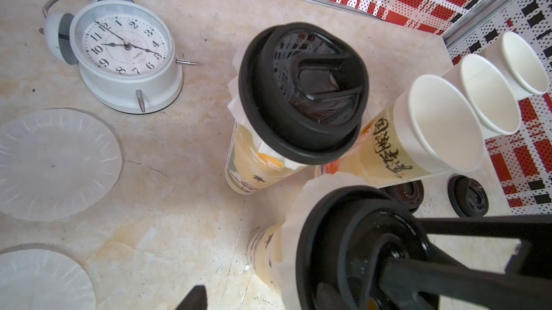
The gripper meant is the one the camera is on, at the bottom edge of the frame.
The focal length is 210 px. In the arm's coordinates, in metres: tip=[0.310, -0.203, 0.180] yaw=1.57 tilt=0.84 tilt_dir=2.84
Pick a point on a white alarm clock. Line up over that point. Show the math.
White alarm clock: at (118, 41)
Spot straight below the gripper: (217, 269)
Error right in the picture ≈ -0.133 m
Error up in the picture ≈ 0.237 m
Picture right, in the arm's axes = (cos(yaw), sin(yaw)) = (cos(1.57), sin(1.57)) = (0.001, 1.000)
Picture up, in the arm's axes = (-sin(yaw), cos(yaw)) = (-1.000, 0.001)
Move = error right × picture right + error up × picture up = -0.133 × (0.001, 1.000) + 0.237 × (-1.000, 0.001) = (-0.237, -0.133) m
Target = tip + move = (0.310, -0.203) + (-0.237, -0.133) = (0.073, -0.336) m
Distance to move = √((-0.237)² + (-0.133)²) = 0.272 m
Lined up to begin with (within 0.02 m)? 0.272 ≥ 0.02, so no
